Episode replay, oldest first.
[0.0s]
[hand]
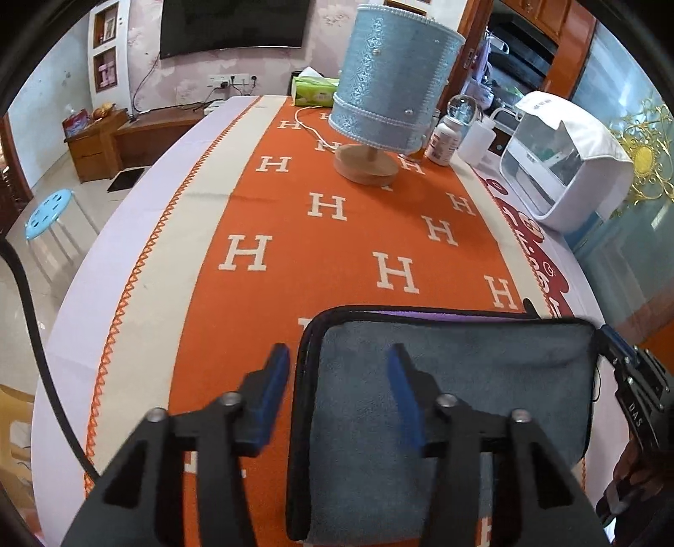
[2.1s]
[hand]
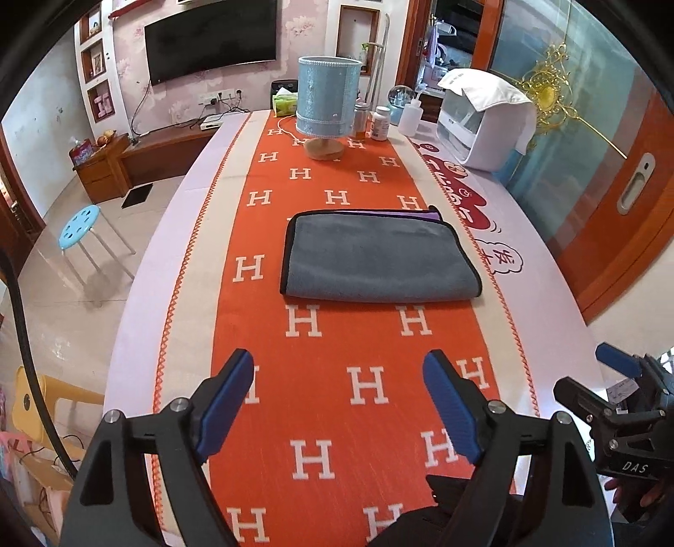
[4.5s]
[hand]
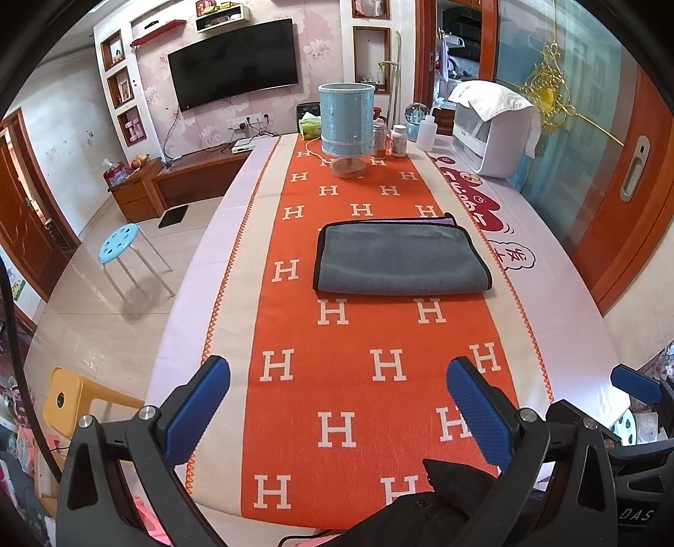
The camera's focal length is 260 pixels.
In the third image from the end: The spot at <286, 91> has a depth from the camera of 59 inches.
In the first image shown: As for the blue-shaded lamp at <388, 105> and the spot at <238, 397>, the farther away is the blue-shaded lamp at <388, 105>.
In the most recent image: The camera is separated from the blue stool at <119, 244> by 41 inches.
